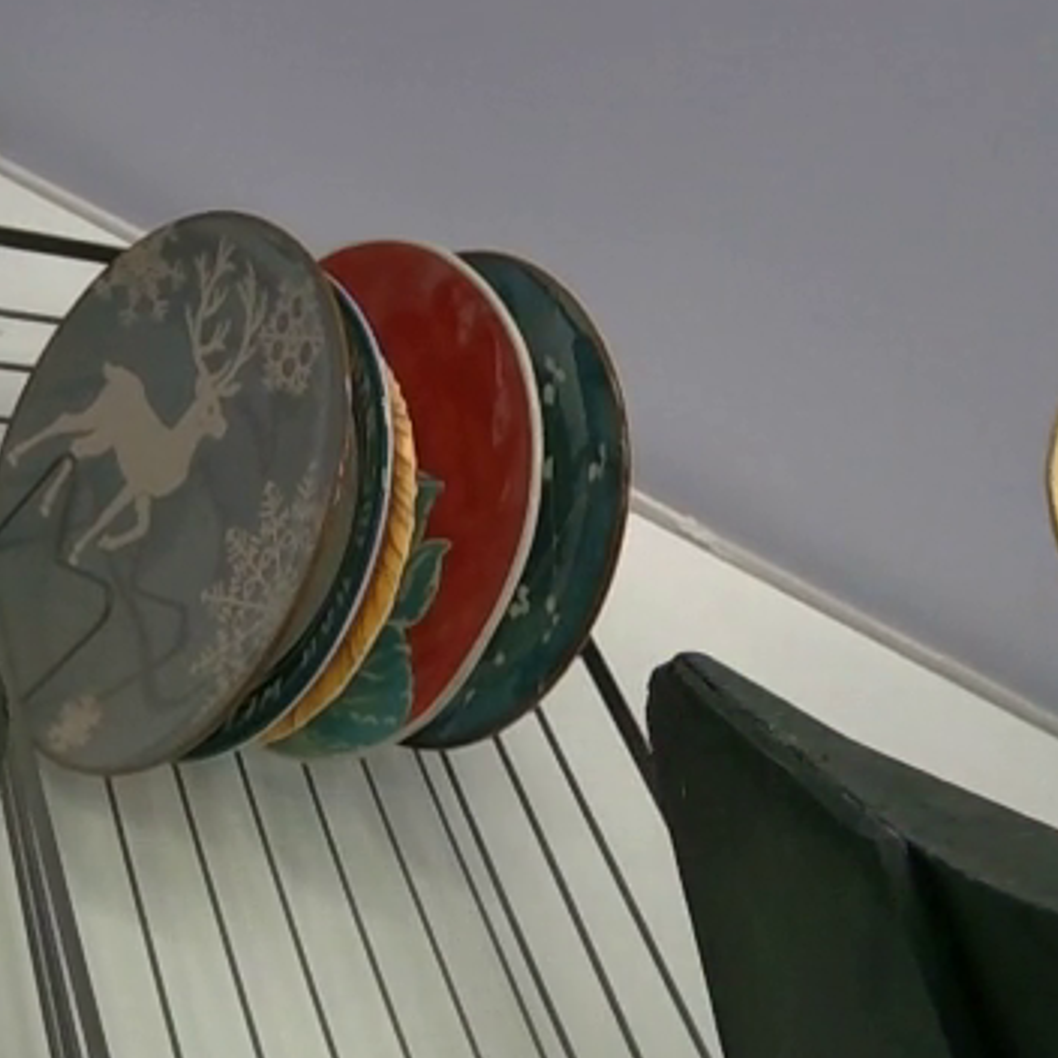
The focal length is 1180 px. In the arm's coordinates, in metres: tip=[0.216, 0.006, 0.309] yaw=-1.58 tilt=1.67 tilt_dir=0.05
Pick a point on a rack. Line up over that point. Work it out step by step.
Rack: pixel (305, 981)
Going straight down, the gripper lands: below the picture
Error right in the picture ≈ 0.129 m
Error up in the picture ≈ 0.113 m
Picture right, in the arm's axes = (cos(yaw), sin(yaw)) = (cos(-1.58), sin(-1.58)) = (-0.009, -1.000)
Picture up, in the arm's axes = (-sin(yaw), cos(yaw)) = (1.000, -0.009)
Move = error right × picture right + error up × picture up = 0.129 × (-0.009, -1.000) + 0.113 × (1.000, -0.009) = (0.112, -0.130) m
Target = tip + move = (0.216, 0.006) + (0.112, -0.130) = (0.328, -0.124) m
Length of the move = √(0.112² + (-0.130)²) = 0.172 m
Lined up already (within 0.02 m)? 0.172 ≥ 0.02, so no
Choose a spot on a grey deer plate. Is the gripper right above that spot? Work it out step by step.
Grey deer plate: pixel (178, 485)
Going straight down, the gripper lands: below the picture
Error right in the picture ≈ 0.017 m
Error up in the picture ≈ 0.217 m
Picture right, in the arm's axes = (cos(yaw), sin(yaw)) = (cos(-1.58), sin(-1.58)) = (-0.009, -1.000)
Picture up, in the arm's axes = (-sin(yaw), cos(yaw)) = (1.000, -0.009)
Move = error right × picture right + error up × picture up = 0.017 × (-0.009, -1.000) + 0.217 × (1.000, -0.009) = (0.217, -0.019) m
Target = tip + move = (0.216, 0.006) + (0.217, -0.019) = (0.433, -0.013) m
Length of the move = √(0.217² + (-0.019)²) = 0.218 m
Lined up (within 0.02 m)? 0.218 ≥ 0.02, so no
